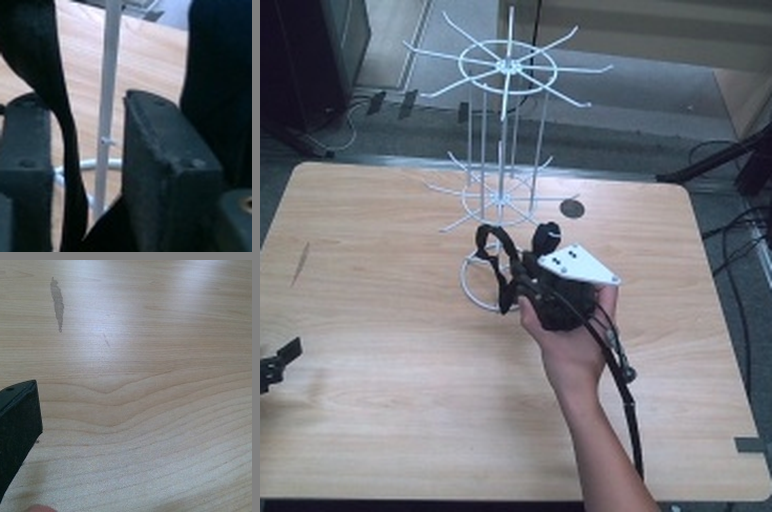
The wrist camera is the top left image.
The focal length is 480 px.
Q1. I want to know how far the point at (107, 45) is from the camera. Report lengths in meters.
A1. 0.179 meters

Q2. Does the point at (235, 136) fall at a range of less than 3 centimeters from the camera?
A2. nope

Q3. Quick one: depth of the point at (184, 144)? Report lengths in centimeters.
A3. 8.3 centimeters

